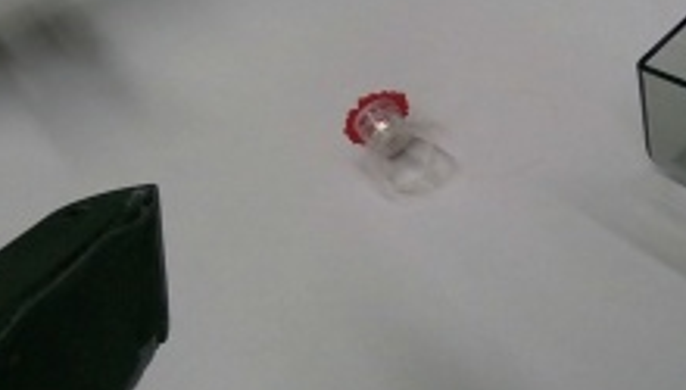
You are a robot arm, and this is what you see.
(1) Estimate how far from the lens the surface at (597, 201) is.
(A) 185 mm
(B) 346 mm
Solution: A
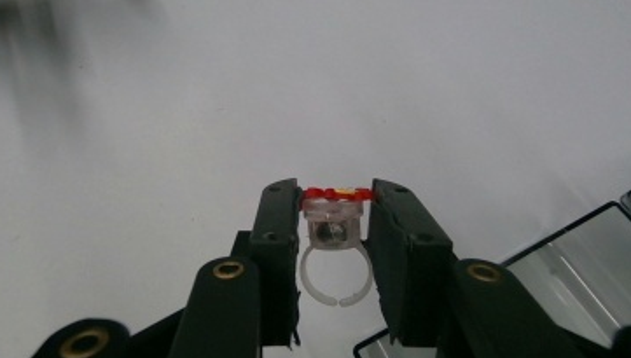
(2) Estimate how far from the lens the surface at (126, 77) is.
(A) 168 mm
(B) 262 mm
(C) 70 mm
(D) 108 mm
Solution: B
